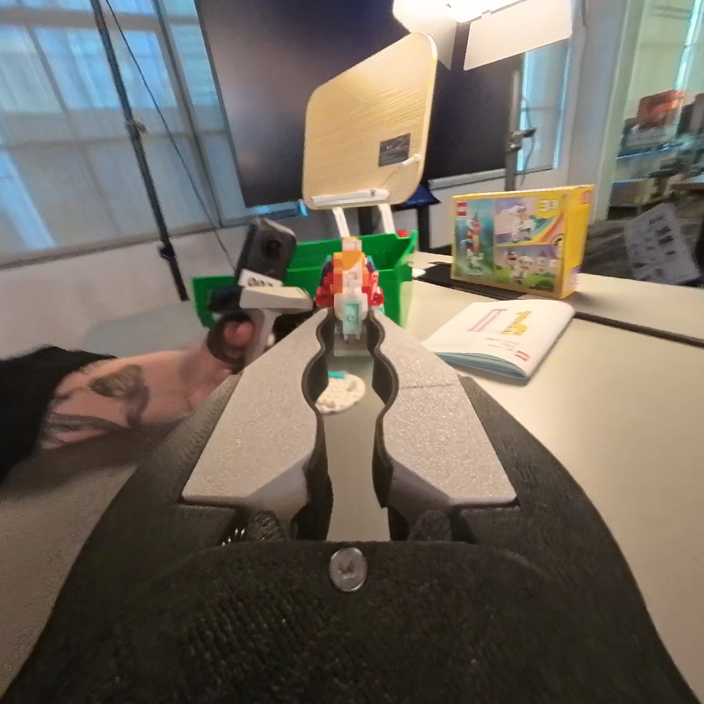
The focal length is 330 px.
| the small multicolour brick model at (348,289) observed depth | 13.3 centimetres |
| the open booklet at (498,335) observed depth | 35.1 centimetres |
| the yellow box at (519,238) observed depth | 46.9 centimetres |
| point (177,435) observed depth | 7.8 centimetres |
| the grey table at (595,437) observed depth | 23.3 centimetres |
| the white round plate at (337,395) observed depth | 31.4 centimetres |
